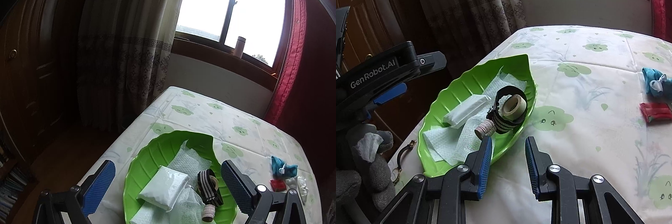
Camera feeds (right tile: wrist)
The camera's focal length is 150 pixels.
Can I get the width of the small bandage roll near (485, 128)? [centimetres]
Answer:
2.4 cm
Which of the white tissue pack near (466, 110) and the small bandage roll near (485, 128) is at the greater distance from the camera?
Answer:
the white tissue pack
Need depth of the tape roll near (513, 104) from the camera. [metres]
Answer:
0.214 m
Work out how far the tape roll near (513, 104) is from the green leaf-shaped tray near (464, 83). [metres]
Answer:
0.120 m
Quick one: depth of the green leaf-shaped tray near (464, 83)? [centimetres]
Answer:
27.7 cm
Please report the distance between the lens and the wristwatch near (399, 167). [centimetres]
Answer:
20.2 cm
